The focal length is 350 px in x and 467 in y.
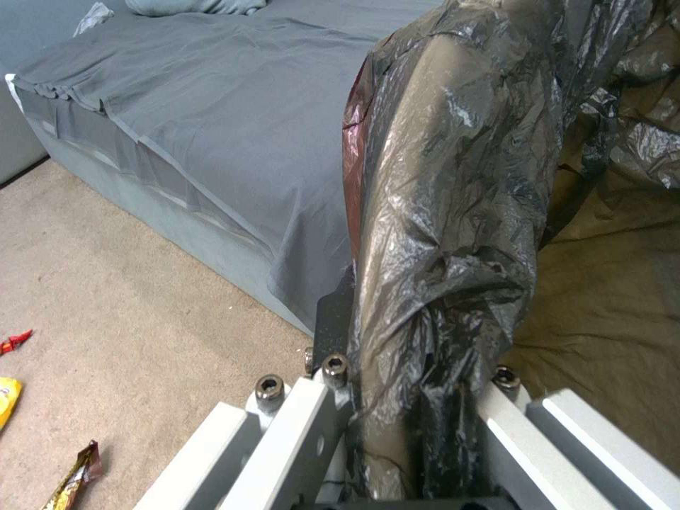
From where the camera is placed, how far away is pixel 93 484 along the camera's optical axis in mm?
561

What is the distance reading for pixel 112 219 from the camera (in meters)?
1.016

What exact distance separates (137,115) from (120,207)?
1.598 ft

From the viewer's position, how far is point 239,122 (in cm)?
55.5

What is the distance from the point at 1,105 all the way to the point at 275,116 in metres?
1.234

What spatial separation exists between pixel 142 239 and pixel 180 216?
301 millimetres

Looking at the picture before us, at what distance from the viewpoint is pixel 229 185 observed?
491 mm

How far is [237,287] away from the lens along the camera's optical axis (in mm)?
769

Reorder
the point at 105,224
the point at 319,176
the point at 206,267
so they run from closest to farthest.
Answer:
the point at 319,176 < the point at 206,267 < the point at 105,224

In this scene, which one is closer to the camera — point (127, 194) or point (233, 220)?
point (233, 220)

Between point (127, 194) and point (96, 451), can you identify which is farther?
point (127, 194)

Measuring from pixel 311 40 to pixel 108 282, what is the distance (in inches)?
25.87

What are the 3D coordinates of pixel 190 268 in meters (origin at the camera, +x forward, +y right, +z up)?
(0.836, -0.364, -0.015)

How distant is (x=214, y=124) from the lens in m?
0.565

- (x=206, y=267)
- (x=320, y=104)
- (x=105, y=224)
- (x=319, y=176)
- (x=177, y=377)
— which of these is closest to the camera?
(x=319, y=176)

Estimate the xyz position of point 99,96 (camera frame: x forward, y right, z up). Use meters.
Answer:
(0.721, -0.510, 0.260)

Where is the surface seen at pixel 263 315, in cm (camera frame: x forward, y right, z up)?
(71.6, -15.9, -8.7)

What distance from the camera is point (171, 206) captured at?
0.711 meters

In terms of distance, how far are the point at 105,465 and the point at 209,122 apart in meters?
0.467

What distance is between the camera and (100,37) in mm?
1058

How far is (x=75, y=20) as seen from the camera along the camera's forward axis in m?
1.180

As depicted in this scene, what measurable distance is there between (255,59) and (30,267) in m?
0.785

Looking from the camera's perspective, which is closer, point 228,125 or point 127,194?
point 228,125
